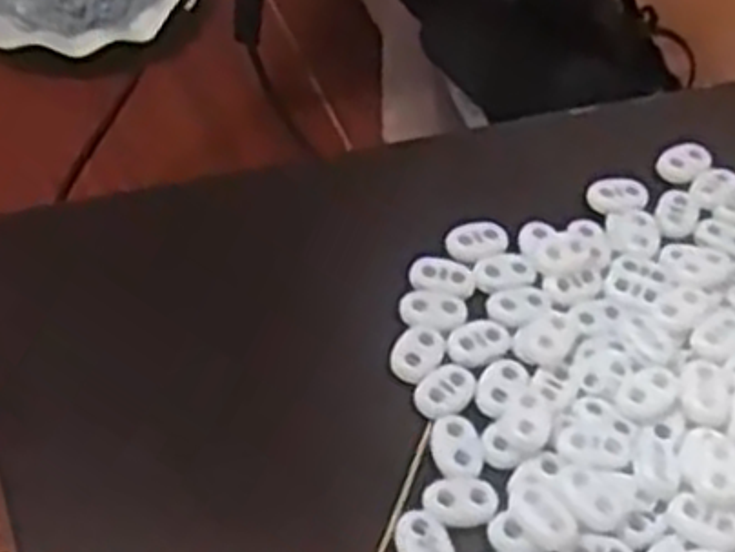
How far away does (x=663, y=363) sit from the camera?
417mm

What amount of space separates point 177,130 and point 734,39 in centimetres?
39.1

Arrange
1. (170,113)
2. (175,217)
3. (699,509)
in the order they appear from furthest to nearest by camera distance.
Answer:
1. (170,113)
2. (175,217)
3. (699,509)

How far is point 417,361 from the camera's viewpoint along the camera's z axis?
41.0 centimetres

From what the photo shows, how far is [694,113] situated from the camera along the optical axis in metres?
0.519

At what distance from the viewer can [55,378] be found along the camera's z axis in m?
0.408

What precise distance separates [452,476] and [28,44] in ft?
1.671

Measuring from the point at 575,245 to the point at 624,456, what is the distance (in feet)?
0.298

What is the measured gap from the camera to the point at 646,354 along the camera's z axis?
421mm

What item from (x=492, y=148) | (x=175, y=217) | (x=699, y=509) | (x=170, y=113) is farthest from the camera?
(x=170, y=113)

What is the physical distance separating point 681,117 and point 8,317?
279 mm

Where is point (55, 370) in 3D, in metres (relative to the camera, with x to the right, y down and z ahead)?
(-0.104, 0.032, 0.408)

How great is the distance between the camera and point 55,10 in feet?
2.714

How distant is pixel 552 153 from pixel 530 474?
14.7 cm

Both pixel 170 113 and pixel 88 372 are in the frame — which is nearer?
pixel 88 372

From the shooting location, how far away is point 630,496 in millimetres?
383

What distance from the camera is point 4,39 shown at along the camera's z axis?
77.3 centimetres

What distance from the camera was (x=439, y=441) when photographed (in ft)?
1.286

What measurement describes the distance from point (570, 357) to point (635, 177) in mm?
99

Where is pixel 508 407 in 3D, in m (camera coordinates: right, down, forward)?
(0.044, 0.041, 0.401)

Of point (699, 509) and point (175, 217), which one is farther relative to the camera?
point (175, 217)

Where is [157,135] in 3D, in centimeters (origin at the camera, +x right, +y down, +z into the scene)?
(-13.6, -9.1, 79.8)
